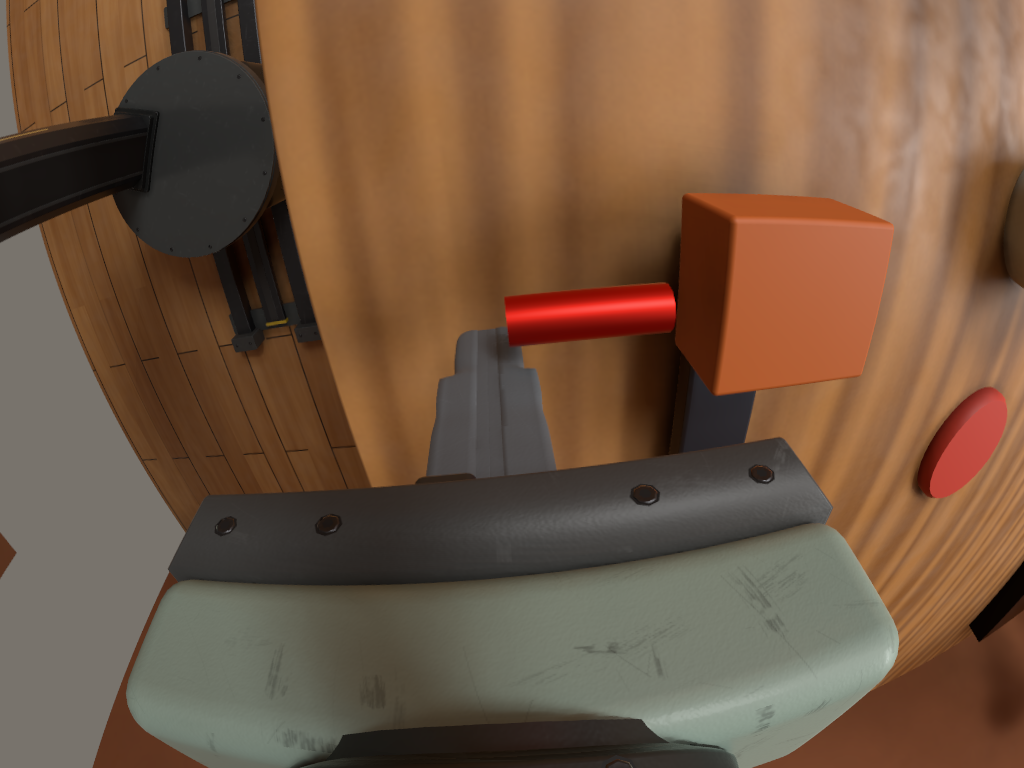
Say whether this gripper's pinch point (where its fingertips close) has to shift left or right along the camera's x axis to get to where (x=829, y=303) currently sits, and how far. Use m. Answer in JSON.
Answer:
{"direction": "right", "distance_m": 0.102}

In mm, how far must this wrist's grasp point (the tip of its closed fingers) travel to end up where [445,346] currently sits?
40

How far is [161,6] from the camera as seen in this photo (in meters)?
0.66

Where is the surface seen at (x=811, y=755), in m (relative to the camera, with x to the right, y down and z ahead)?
(0.623, 0.773, 0.642)

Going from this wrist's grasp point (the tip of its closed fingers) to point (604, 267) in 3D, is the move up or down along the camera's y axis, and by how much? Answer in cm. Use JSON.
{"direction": "up", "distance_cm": 3.6}

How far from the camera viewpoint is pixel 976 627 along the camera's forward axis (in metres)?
0.55

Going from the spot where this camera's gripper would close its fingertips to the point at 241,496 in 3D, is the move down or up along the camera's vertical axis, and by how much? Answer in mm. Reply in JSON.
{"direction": "down", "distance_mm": 31}

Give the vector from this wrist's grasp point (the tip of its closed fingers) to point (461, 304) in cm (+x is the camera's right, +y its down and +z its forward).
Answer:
(-1.3, -2.2, 2.5)

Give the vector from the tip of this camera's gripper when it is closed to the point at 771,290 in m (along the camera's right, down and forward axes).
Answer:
(0.079, -0.016, -0.046)

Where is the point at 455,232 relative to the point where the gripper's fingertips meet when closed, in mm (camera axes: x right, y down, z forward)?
(-14, -47, 9)

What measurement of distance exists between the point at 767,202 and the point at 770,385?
0.185 feet

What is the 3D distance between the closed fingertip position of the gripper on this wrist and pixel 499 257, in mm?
41

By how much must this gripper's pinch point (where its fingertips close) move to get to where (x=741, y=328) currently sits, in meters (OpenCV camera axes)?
(0.072, -0.006, -0.040)

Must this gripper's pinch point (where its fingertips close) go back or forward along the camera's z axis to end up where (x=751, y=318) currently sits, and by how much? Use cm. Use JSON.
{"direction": "back", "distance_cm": 4.2}

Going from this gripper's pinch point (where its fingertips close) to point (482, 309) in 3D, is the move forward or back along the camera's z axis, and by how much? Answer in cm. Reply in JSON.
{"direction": "forward", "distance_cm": 2.7}

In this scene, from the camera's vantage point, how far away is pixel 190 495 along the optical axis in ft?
4.75

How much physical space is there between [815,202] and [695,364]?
0.07 metres

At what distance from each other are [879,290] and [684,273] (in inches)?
2.61

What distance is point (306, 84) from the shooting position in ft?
0.45

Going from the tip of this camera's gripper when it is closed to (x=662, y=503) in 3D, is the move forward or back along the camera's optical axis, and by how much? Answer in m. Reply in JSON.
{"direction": "back", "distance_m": 0.095}
